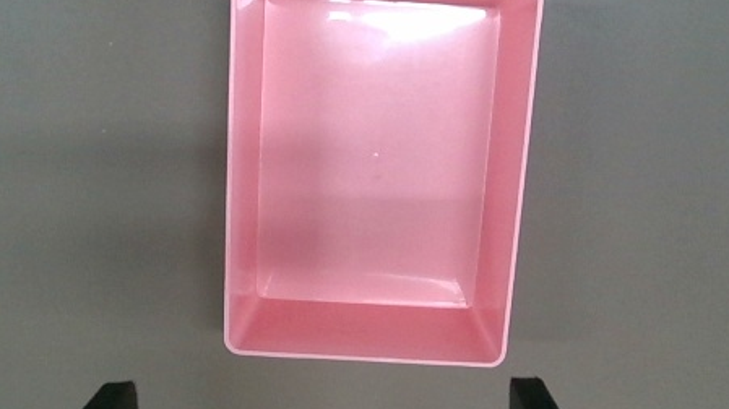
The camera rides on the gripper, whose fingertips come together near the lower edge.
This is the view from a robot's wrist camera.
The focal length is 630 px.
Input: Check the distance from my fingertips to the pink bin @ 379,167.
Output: Around 44.6 centimetres.
